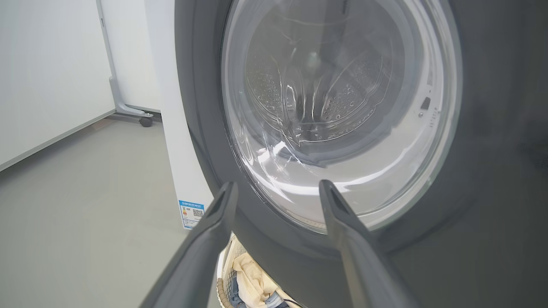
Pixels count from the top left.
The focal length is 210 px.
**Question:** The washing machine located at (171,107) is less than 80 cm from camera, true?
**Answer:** yes

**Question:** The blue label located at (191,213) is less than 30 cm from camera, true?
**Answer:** no

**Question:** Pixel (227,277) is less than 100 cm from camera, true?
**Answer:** yes

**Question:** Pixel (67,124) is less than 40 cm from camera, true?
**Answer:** no

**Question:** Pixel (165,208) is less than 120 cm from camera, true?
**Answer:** yes

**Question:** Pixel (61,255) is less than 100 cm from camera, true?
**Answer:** yes

